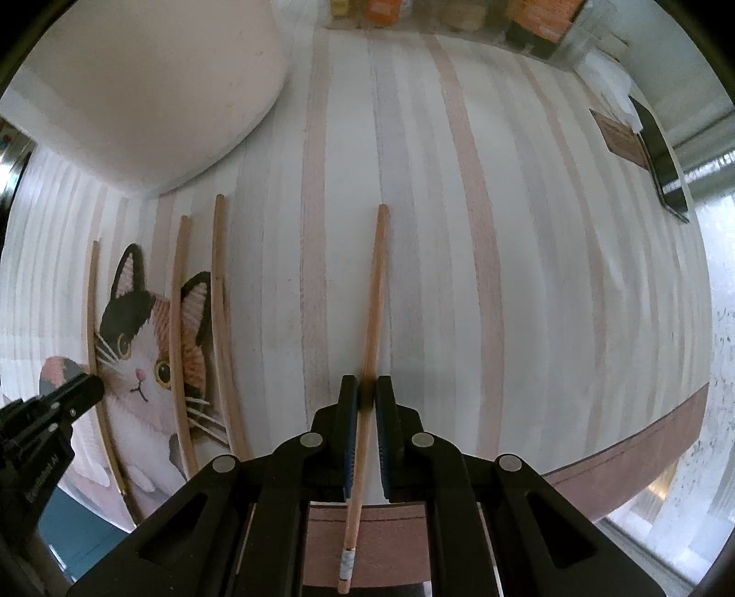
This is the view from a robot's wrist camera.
Operator: How far is pixel <512, 325> from me, looking through this camera? Answer in a sentence.
Robot: Relative to the camera, pixel <512, 325> sits at a depth of 118 mm.
Operator: Estimate, in the real 3D scene, the distance from pixel <134, 278> to pixel <532, 225>. Answer in a sentence.
Robot: The distance separating pixel <134, 278> and pixel <532, 225> is roughly 217 mm.
Operator: Depth to pixel <510, 377>, please. Answer in a sentence.
Robot: Looking through the camera, pixel <510, 377> is about 117 mm away.
